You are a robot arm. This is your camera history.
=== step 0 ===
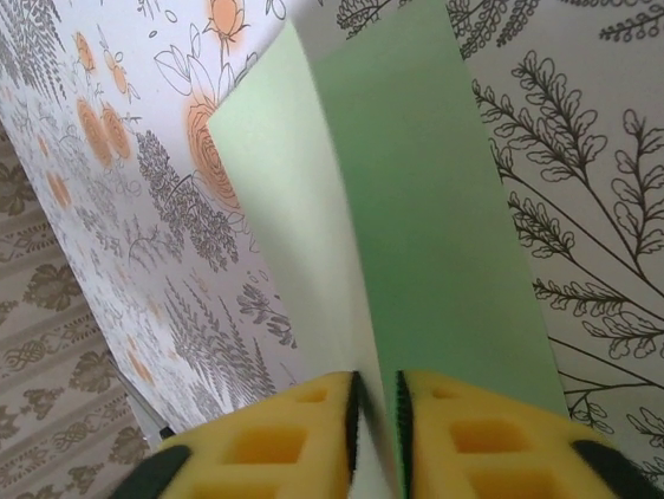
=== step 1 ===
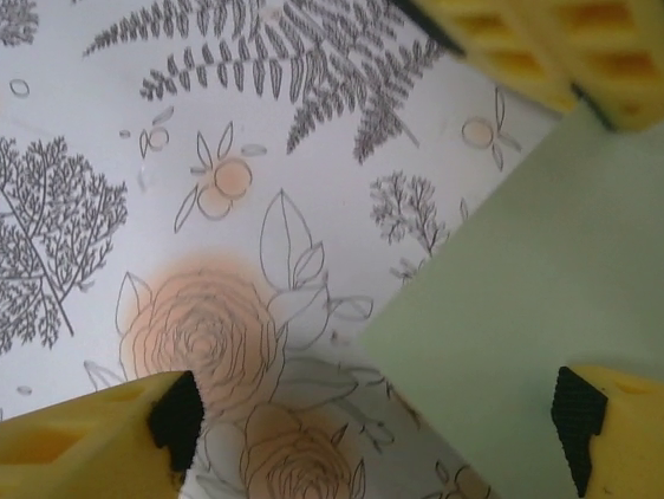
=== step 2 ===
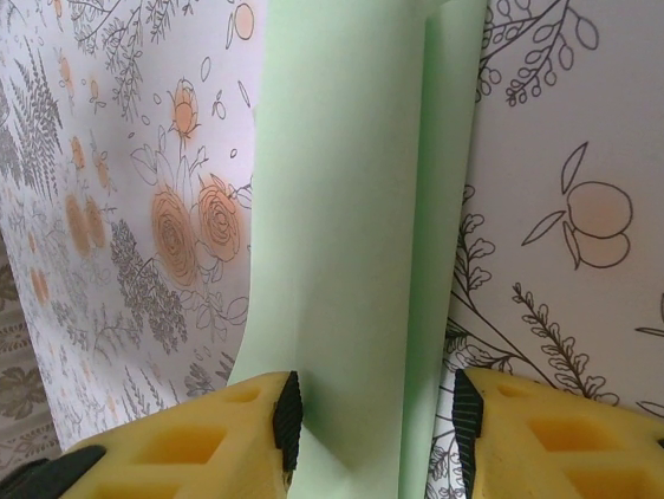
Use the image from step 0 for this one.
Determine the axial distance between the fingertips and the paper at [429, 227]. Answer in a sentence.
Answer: The axial distance from the jaws to the paper at [429, 227] is 1.2 cm.
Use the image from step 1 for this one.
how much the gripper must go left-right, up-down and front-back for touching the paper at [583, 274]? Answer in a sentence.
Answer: The fingertips will meet the paper at [583, 274] after a gripper-frame move of 5.1 cm right, 1.0 cm up and 2.7 cm forward.
